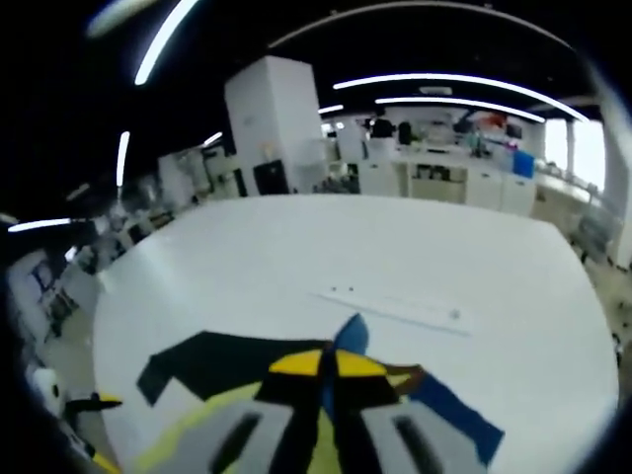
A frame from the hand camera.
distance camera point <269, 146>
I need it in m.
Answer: 2.36
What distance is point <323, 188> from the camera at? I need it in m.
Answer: 2.76
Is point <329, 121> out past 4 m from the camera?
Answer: Yep
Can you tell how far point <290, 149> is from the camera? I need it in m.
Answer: 2.43
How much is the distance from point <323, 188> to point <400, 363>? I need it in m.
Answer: 2.75
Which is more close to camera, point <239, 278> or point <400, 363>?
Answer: point <400, 363>
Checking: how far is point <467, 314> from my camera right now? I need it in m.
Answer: 0.28
